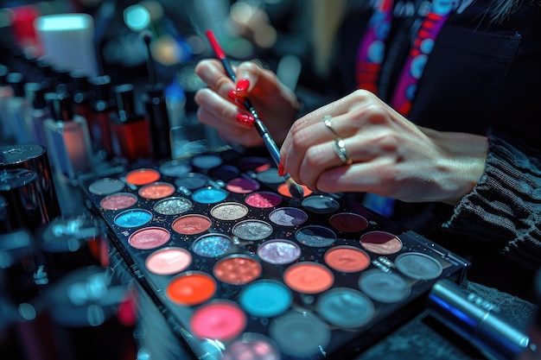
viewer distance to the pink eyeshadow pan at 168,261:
34 centimetres
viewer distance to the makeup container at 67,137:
45 centimetres
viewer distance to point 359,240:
35 centimetres
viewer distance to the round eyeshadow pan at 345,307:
30 centimetres
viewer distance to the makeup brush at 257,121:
42 centimetres
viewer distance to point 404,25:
49 centimetres
